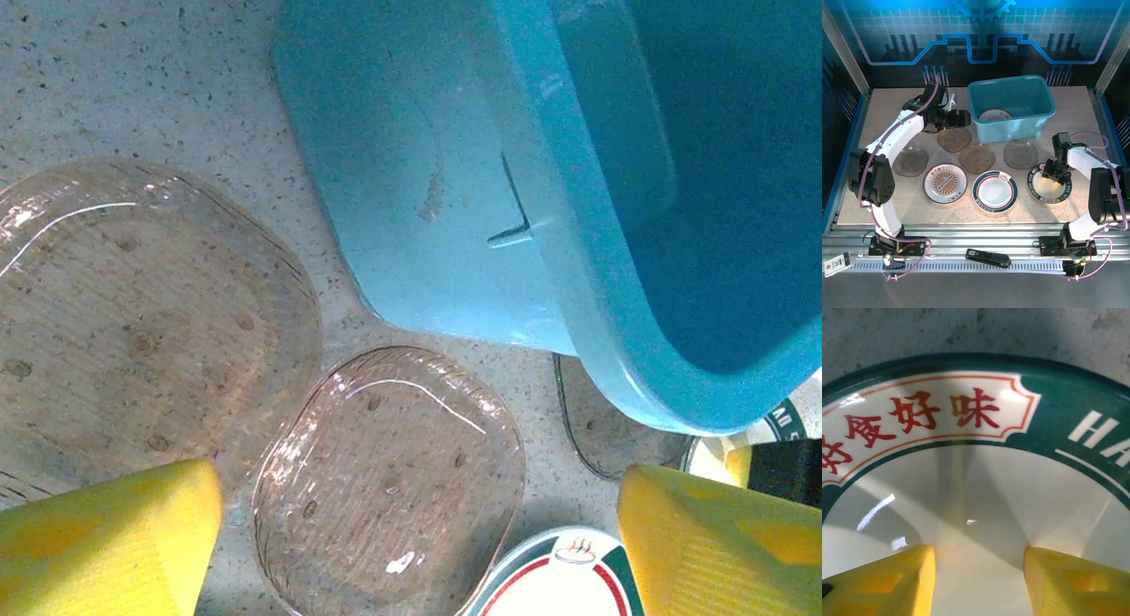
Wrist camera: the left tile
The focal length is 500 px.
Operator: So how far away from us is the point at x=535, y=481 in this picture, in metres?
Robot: Roughly 0.320 metres
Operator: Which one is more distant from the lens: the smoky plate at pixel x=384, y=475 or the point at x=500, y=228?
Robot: The smoky plate at pixel x=384, y=475
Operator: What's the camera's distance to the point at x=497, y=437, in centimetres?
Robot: Roughly 29.3 centimetres
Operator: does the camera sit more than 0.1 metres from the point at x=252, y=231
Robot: Yes
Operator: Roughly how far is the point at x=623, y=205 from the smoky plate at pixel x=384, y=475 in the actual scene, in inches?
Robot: Roughly 10.0 inches
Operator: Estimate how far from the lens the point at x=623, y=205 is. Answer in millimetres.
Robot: Roughly 364 millimetres
